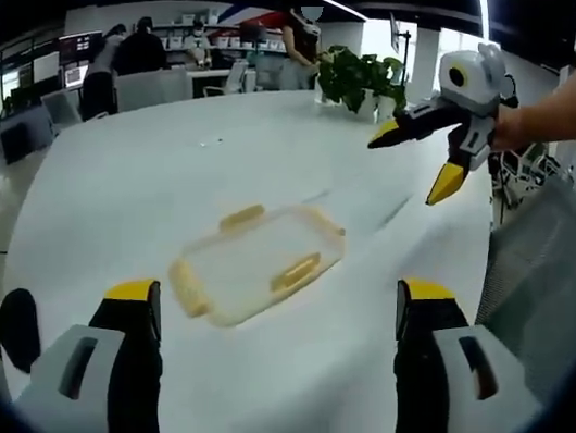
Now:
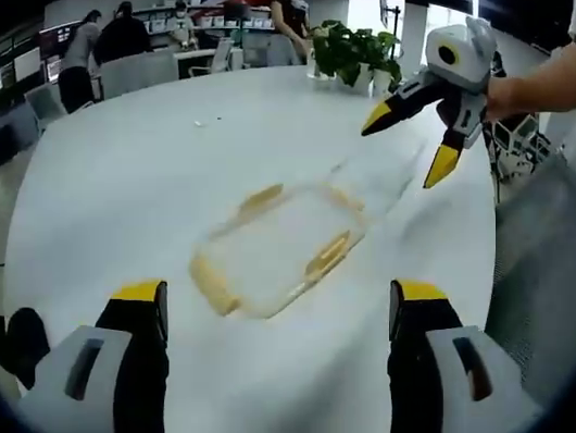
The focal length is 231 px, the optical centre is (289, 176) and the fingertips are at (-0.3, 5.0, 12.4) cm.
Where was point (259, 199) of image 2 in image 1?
[237, 219]
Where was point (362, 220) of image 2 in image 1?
[342, 243]
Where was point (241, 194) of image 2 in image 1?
[226, 212]
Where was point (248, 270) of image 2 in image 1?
[220, 281]
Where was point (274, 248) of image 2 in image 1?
[248, 264]
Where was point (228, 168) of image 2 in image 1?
[221, 187]
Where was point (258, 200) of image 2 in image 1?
[235, 220]
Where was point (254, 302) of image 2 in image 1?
[221, 310]
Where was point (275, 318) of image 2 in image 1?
[239, 327]
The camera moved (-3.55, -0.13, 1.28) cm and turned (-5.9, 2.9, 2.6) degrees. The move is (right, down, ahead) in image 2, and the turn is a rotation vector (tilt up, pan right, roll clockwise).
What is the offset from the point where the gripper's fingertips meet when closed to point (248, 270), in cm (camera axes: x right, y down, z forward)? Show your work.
Same point in image 1: (220, 281)
Lens distortion: too large to triangulate
Depth ≈ 19.8 cm
Right of the camera ≈ -3.8 cm
Down from the camera ≈ 8.8 cm
From the fingertips = (right, down, depth) - fingertips = (-3.8, 8.8, 19.8) - (-0.3, 5.0, 12.4) = (-3.5, 3.8, 7.4) cm
If I closed now, would that point be between the fingertips? no
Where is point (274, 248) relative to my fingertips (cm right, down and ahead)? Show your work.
Same point in image 1: (248, 264)
Lens distortion: small
Without the rotation = (248, 264) rotated by (5.9, -2.9, -2.6) degrees = (241, 240)
Shift in x = 241 - 274 = -33 px
Pixels from centre = 241 - 289 = -48 px
Depth = (focal length × move right - pixels from centre × move ahead) / shift = (231 × (-3.55) - (-48) × 1.28) / (-33) = (-820.05 - (-61.44)) / (-33) = -758.61 / (-33) = 23.0 cm
Right of the camera ≈ -1.6 cm
Down from the camera ≈ 7.5 cm
From the fingertips = (right, down, depth) - fingertips = (-1.6, 7.5, 23.0) - (-0.3, 5.0, 12.4) = (-1.3, 2.5, 10.6) cm
If I closed now, would that point be between the fingertips? no
